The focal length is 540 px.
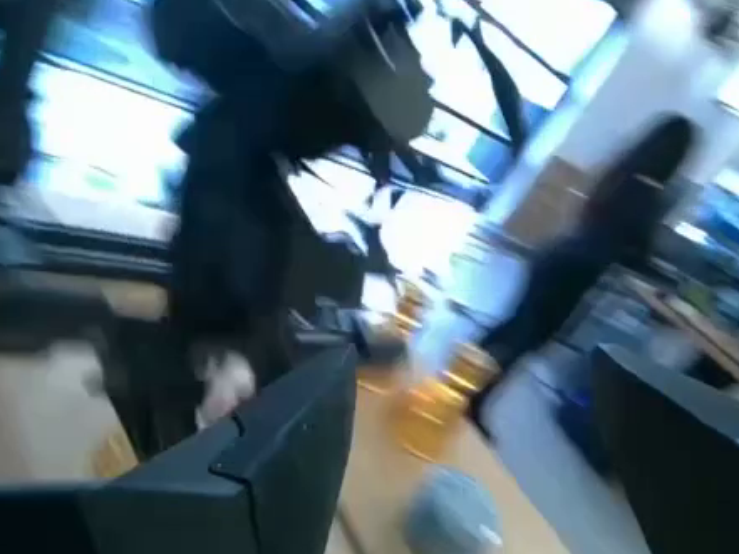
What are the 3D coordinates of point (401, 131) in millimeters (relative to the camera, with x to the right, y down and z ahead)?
(14, -61, 225)

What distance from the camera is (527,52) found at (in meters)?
3.888

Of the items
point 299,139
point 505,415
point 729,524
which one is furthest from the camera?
point 505,415

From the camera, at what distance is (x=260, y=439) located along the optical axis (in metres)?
0.068

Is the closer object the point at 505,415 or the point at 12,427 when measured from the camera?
the point at 12,427

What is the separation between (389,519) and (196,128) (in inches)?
11.09

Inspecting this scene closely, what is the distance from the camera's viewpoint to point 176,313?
0.746 ft

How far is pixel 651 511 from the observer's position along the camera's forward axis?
0.079m

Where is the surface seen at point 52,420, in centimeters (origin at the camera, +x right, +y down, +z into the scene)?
(-26.6, 12.2, 49.0)

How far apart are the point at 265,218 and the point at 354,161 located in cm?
4.5

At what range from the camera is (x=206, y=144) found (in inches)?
9.68

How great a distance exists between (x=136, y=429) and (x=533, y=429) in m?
2.817

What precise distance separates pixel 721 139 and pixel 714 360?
6.079 ft

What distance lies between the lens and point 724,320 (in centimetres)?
290.5

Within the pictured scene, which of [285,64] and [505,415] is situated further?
[505,415]

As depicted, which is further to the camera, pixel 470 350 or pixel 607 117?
pixel 607 117

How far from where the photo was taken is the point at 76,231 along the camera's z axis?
0.695 m

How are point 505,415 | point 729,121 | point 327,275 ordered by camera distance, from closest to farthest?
point 327,275 < point 505,415 < point 729,121

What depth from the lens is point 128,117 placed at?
3.168 meters

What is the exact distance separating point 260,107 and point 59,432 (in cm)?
38.5

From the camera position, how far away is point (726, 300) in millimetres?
2997

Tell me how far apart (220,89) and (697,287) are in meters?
3.500

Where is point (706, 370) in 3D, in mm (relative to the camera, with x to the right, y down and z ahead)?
(1887, 528, 2830)
